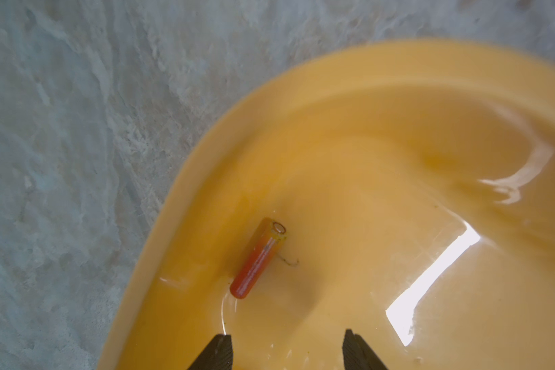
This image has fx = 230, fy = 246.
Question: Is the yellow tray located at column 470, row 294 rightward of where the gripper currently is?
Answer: yes

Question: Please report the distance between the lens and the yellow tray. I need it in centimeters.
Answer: 9.7

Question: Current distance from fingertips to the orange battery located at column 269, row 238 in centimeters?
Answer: 4.1

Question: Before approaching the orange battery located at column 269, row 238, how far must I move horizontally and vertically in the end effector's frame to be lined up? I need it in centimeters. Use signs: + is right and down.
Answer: -1.0, -3.0

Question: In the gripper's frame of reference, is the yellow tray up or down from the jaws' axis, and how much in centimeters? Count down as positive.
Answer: -1.4

